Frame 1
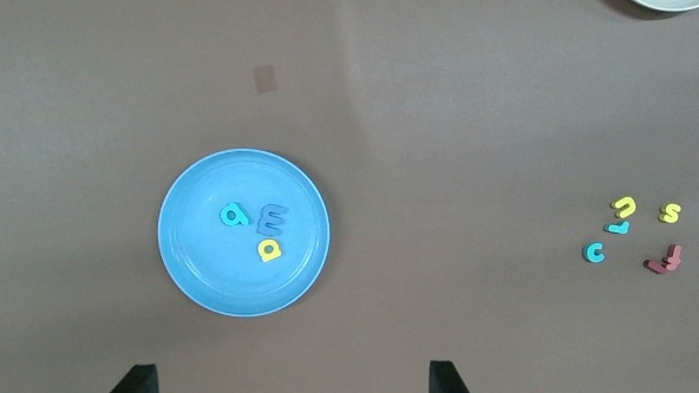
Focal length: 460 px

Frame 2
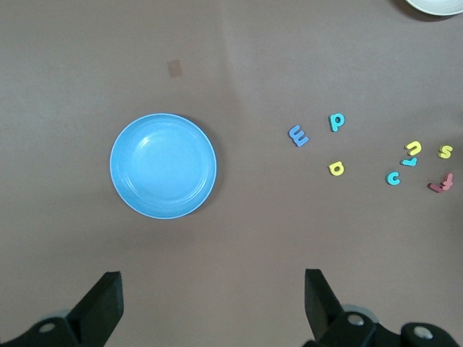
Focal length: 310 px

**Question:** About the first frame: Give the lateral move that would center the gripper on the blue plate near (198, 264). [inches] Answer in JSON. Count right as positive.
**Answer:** {"right_in": -5.6}

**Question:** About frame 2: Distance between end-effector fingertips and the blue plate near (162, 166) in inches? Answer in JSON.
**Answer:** {"value_in": 17.6}

